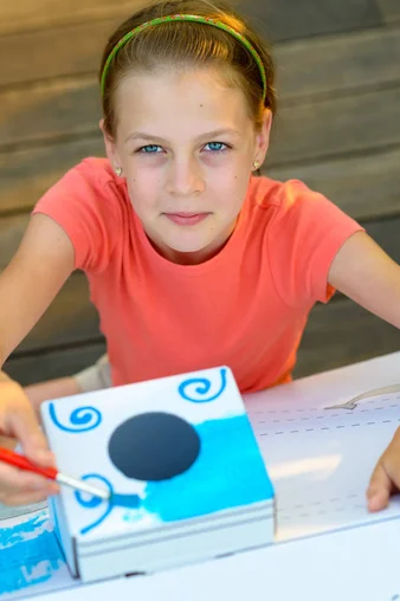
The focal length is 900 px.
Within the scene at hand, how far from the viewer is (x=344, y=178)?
6.24 ft

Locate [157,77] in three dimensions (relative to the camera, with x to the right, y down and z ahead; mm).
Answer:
(-47, -247, 1001)

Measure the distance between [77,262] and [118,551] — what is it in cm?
54

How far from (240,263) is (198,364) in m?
0.17

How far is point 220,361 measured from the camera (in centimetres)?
130

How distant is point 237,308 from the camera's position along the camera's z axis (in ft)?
4.10

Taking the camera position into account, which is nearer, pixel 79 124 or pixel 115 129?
pixel 115 129

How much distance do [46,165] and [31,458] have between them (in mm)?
1282

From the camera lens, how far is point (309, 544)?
2.48 ft

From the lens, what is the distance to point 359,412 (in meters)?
1.00

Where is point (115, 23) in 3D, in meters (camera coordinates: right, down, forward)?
(-0.20, -0.64, 2.09)

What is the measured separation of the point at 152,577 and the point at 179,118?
50cm

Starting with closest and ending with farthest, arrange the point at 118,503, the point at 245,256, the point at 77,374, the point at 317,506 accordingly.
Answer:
the point at 118,503 → the point at 317,506 → the point at 245,256 → the point at 77,374

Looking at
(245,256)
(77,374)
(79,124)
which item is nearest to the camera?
(245,256)

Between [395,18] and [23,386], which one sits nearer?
[23,386]

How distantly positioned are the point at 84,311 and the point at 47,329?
78mm

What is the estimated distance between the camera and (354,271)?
112 centimetres

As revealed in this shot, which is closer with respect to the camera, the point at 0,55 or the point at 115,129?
the point at 115,129

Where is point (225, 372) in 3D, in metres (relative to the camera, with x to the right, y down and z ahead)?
(0.02, 0.06, 0.78)

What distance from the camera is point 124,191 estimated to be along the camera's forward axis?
1.22 meters

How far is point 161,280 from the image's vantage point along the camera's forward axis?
1.22m

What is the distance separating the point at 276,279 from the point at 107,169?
274 mm

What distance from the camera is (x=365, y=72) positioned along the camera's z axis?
204cm
